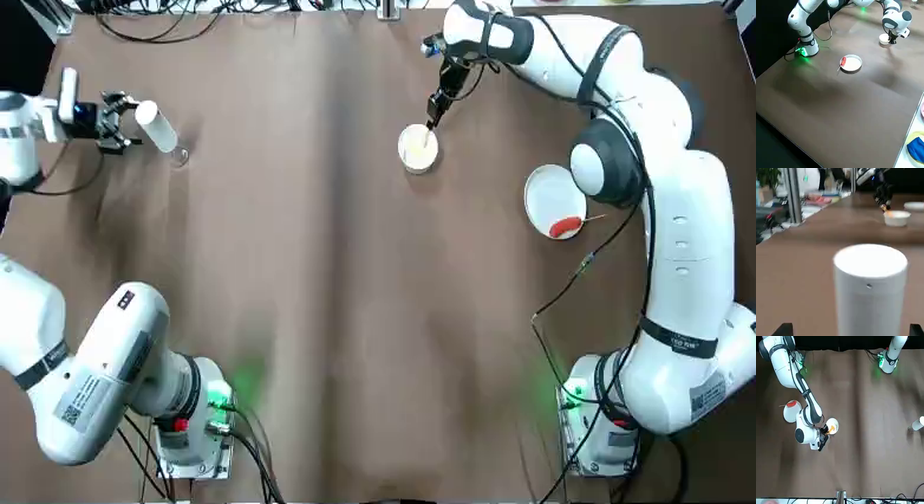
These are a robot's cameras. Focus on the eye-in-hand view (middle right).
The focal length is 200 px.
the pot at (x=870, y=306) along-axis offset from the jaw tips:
9mm
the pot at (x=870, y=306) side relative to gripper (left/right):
right
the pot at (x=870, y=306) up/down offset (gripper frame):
up: 14mm
